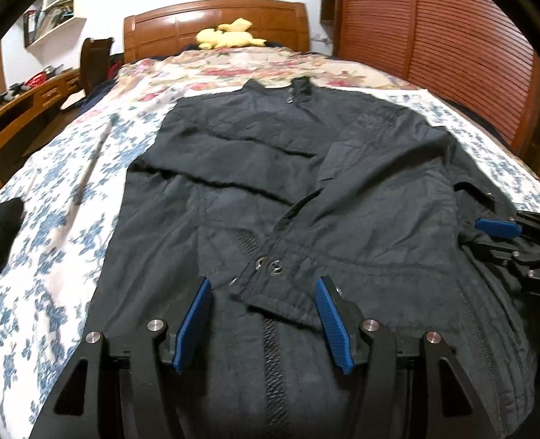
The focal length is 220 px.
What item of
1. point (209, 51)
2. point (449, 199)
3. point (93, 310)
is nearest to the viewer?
point (93, 310)

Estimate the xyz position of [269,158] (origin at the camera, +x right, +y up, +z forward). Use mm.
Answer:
(-1, 63, 225)

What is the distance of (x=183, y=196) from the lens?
0.188m

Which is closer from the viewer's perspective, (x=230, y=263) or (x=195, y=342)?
(x=195, y=342)

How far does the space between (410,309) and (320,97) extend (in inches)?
16.11

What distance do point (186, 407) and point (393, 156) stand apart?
24.5 cm

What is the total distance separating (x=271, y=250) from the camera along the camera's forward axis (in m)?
0.141

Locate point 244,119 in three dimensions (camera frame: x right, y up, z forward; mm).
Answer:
(-35, 142, 295)

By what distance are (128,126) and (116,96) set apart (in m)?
0.531

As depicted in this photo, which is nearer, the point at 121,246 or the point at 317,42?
the point at 121,246

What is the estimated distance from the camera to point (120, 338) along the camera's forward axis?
0.065 meters

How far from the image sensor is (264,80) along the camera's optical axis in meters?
0.582

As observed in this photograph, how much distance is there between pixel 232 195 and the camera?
18.9 cm

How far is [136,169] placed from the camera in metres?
0.216

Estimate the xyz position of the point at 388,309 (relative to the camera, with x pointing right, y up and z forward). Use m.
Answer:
(0.067, -0.050, 0.106)

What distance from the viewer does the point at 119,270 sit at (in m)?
0.123

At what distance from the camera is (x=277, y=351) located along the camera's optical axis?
91 millimetres

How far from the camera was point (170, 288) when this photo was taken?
11.8 centimetres

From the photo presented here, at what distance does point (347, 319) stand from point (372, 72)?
955mm

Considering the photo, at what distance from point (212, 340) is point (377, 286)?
98 millimetres

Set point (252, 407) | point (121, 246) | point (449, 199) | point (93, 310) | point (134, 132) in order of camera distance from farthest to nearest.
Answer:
point (134, 132), point (449, 199), point (121, 246), point (93, 310), point (252, 407)

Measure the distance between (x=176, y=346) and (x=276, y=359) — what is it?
0.158 ft

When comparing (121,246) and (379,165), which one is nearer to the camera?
(121,246)
